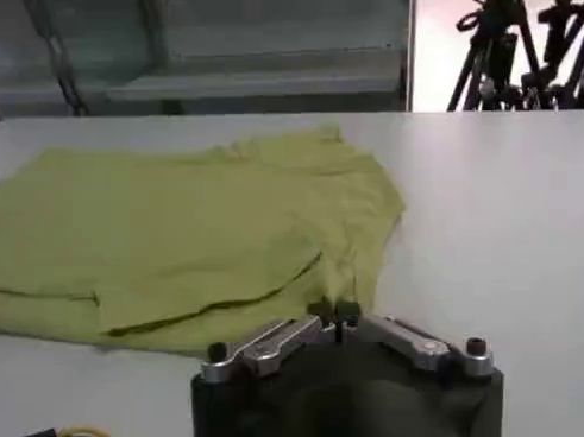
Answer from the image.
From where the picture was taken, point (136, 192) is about 47.2 cm away.
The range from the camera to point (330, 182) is 42.5 cm.
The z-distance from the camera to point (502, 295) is 25.8 cm.
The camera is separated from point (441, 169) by 42.7 cm.
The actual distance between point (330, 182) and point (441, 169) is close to 12.6 cm.
